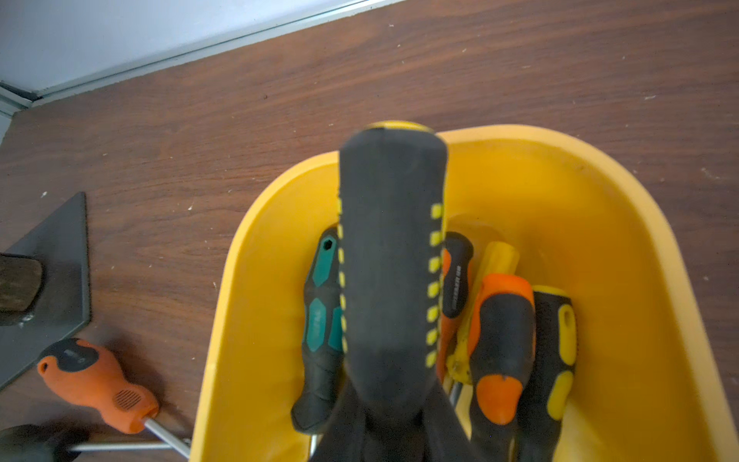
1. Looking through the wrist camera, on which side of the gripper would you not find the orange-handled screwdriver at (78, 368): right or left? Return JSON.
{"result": "right"}
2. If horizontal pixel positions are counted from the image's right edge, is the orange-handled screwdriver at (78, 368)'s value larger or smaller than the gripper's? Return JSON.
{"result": "larger"}
